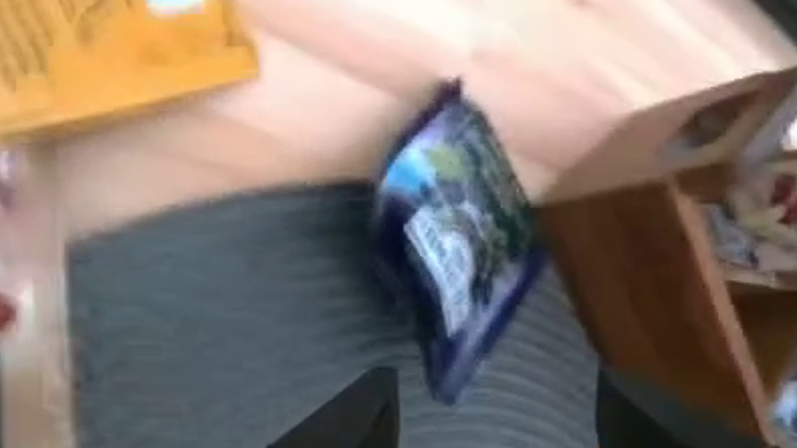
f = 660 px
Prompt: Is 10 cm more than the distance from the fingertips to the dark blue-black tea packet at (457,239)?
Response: Yes

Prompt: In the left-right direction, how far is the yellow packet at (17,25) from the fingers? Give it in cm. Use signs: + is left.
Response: 8.7

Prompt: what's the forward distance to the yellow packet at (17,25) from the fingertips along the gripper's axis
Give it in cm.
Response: 3.0

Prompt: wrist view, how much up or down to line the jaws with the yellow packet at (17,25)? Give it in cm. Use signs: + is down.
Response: -6.0

